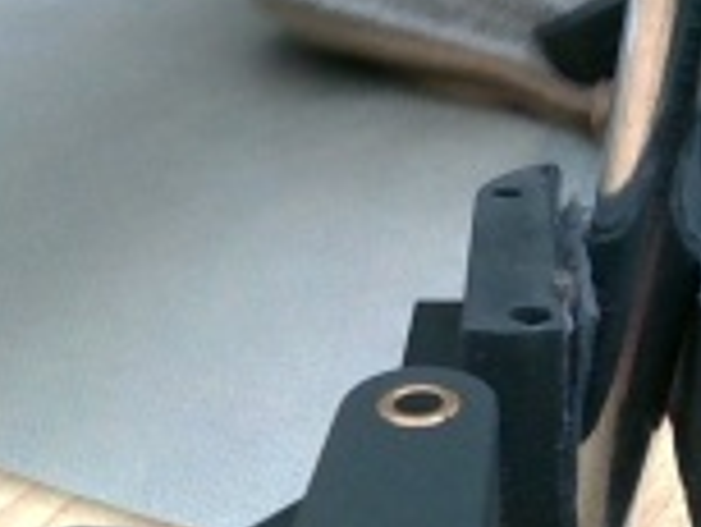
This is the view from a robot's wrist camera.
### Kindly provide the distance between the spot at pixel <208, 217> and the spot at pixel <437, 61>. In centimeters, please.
approx 9.0 cm

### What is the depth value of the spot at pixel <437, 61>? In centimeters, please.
Close to 29.5 cm.

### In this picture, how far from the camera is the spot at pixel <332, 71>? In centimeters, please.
Roughly 31.0 cm.

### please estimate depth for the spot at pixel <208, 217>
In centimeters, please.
About 24.9 cm.

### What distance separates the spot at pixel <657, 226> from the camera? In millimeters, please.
Estimated at 81 mm.

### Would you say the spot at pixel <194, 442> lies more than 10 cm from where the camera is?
Yes

